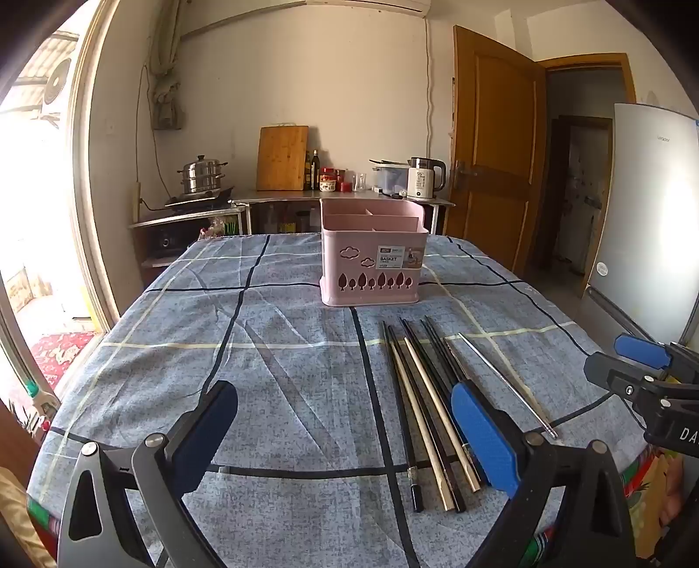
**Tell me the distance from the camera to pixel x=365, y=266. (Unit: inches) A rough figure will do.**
14 inches

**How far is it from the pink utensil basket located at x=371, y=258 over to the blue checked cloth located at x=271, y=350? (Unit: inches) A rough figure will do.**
7 inches

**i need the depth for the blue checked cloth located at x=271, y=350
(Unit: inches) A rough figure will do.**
11 inches

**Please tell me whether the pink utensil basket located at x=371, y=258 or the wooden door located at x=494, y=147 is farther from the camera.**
the wooden door

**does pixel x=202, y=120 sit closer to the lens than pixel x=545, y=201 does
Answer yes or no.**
yes

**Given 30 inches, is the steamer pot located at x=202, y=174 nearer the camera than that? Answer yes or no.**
no

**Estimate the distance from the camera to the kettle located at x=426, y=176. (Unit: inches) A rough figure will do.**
49 inches

